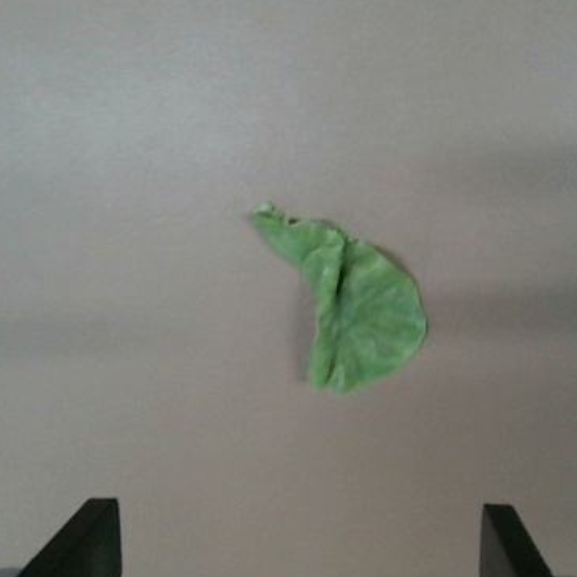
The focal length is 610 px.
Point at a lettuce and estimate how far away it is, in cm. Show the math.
Pixel: (358, 310)
Endpoints: (322, 220), (379, 378)
Span in the image = sqrt((379 - 322)^2 + (378 - 220)^2) = 168 px
True span ≈ 12.0 cm
Distance from the camera = focal length * true span / span in the image = 610 * 12.0 / 168 = 43.6 cm
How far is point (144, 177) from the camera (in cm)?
41.7
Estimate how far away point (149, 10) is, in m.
0.39
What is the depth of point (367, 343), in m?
0.44
